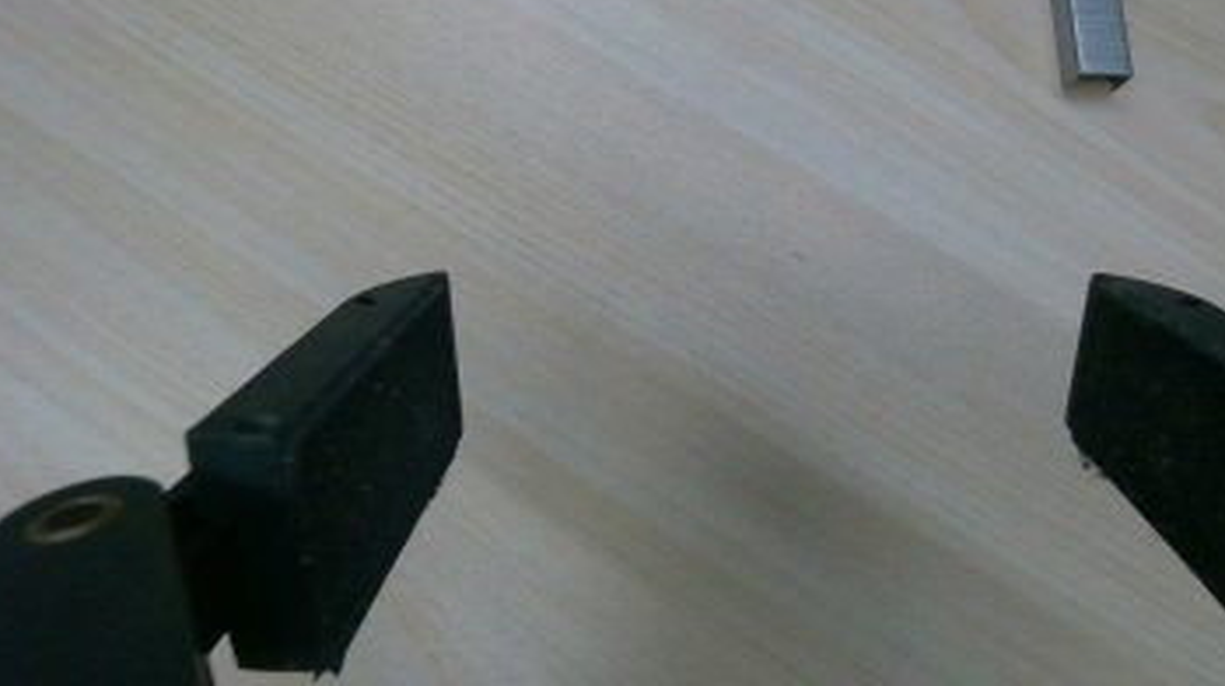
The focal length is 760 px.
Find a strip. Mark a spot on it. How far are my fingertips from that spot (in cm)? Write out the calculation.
Where the fingertips would meet: pixel (759, 310), depth ≈ 11.2 cm
Strip: pixel (1086, 12), depth ≈ 17.5 cm
Forward = object depth - fingertip depth = 17.5 - 11.2 = 6.3 cm
Right of the fingertips ≈ 8.1 cm
Down from the fingertips ≈ -6.5 cm
Distance = √(forward² + right² + down²) = √(6.3² + 8.1² + (-6.5)²) = 12.1 cm
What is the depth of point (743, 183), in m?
0.17
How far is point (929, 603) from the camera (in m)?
0.15
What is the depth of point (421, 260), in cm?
16.3
